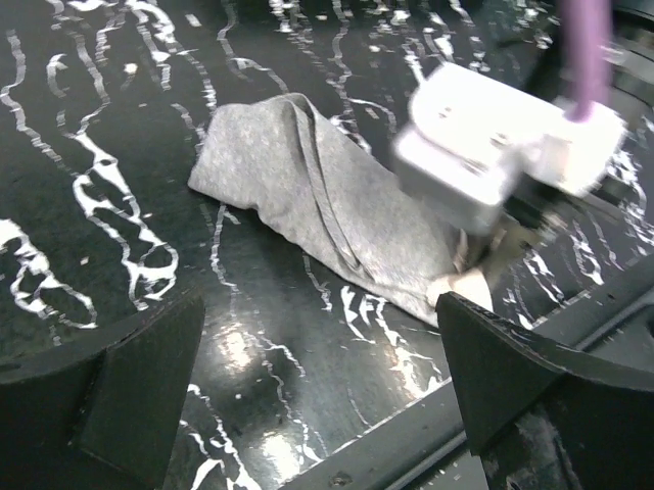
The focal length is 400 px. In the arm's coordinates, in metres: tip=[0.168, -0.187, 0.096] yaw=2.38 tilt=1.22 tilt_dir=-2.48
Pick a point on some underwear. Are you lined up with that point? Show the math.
Underwear: pixel (306, 205)
Going straight down, the gripper lands at: (265, 329)
Offset right in the image: about 0.017 m
Offset up in the image: about 0.075 m
Image right, in the arm's axes = (cos(yaw), sin(yaw)) = (cos(2.38), sin(2.38)) = (-0.724, 0.690)
Image up, in the arm's axes = (-sin(yaw), cos(yaw)) = (-0.690, -0.724)
Move = offset right * image right + offset up * image up = 0.017 * (-0.724, 0.690) + 0.075 * (-0.690, -0.724) = (-0.064, -0.043) m
Goal = tip + move = (0.168, -0.187) + (-0.064, -0.043) = (0.104, -0.230) m
Distance to move = sqrt((-0.064)^2 + (-0.043)^2) = 0.077 m
Lined up (within 0.02 m)? 0.077 >= 0.02, so no
